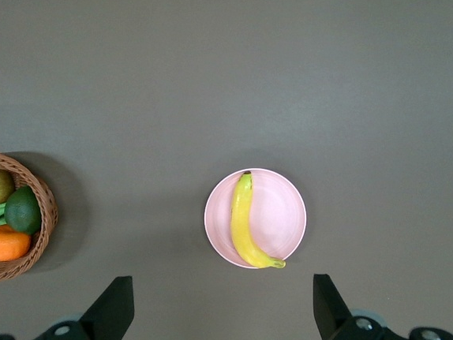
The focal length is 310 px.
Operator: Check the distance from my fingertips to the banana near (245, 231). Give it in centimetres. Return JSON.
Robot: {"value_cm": 43}
